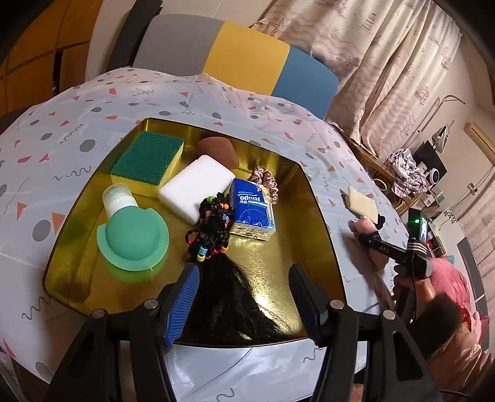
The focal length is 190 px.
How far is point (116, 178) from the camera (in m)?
0.188
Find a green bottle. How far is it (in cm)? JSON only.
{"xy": [133, 235], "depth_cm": 15.1}
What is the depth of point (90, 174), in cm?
20.0
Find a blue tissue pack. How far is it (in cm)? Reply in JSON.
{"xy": [252, 210], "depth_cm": 22.5}
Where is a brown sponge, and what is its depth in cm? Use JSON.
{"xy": [218, 150], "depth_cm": 26.7}
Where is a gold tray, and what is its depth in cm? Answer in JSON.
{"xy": [309, 198], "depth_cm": 27.8}
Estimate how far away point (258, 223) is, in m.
0.219
